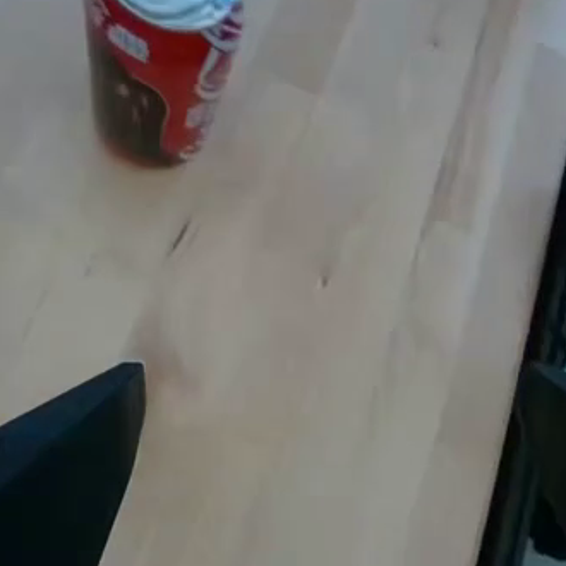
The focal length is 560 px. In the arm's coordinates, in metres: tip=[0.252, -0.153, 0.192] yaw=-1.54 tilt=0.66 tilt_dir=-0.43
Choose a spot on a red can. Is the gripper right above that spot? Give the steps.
Red can: pixel (163, 18)
Spot straight below the gripper: (173, 408)
Offset right in the picture ≈ -0.028 m
Offset up in the picture ≈ 0.142 m
Picture right, in the arm's axes = (cos(yaw), sin(yaw)) = (cos(-1.54), sin(-1.54)) = (0.031, -1.000)
Picture up, in the arm's axes = (-sin(yaw), cos(yaw)) = (1.000, 0.031)
Move = offset right × picture right + offset up × picture up = -0.028 × (0.031, -1.000) + 0.142 × (1.000, 0.031) = (0.141, 0.032) m
New position = tip + move = (0.252, -0.153) + (0.141, 0.032) = (0.393, -0.121) m
Length of the move = √(0.141² + 0.032²) = 0.145 m
Lined up (within 0.02 m)? 0.145 ≥ 0.02, so no
